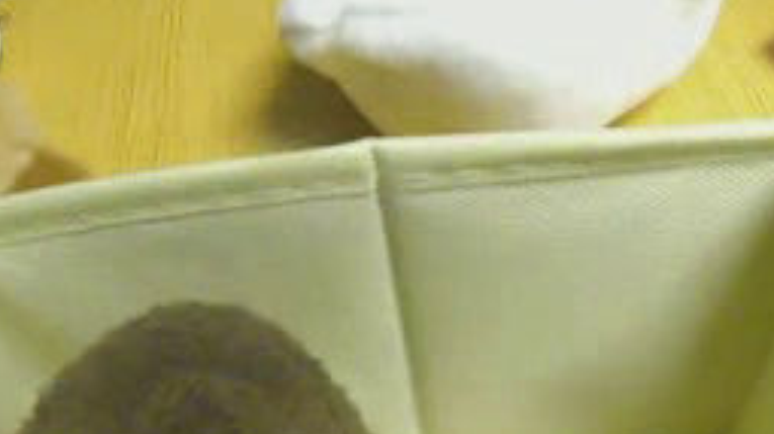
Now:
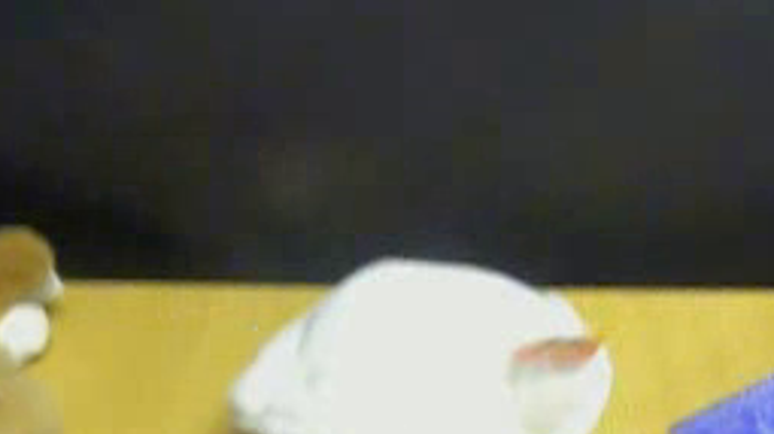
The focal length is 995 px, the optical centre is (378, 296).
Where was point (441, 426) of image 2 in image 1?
[569, 4]
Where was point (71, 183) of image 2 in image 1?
out of view
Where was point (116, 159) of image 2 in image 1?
out of view
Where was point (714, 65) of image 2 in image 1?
out of view
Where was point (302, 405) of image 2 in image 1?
out of view
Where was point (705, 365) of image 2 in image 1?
out of view
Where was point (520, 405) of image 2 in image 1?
out of view
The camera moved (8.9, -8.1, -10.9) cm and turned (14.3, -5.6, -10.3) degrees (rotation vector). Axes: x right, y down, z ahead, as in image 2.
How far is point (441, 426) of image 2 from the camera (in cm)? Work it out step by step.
Match in image 1: (569, 4)
Lens distortion: too large to triangulate
Depth ≈ 44.6 cm
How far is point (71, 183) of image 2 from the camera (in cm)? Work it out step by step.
Match in image 1: out of view, so can't triangulate
Depth ≈ 70.2 cm
